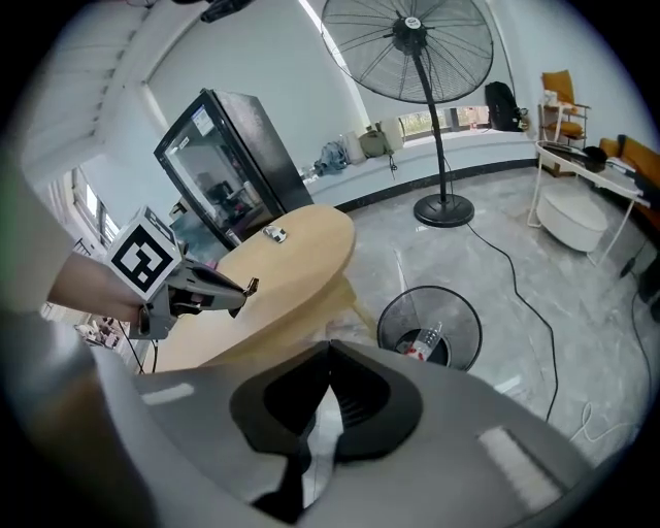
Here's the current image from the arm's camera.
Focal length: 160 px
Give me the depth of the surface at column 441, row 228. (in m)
around 0.808 meters
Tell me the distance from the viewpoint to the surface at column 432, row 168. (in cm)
around 104.8 centimeters
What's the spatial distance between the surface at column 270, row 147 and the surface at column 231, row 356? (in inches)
around 33.1 inches
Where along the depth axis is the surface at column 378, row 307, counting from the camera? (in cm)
around 67.2 centimeters
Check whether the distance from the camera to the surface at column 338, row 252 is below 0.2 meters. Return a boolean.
false
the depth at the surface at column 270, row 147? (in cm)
around 62.6 centimeters
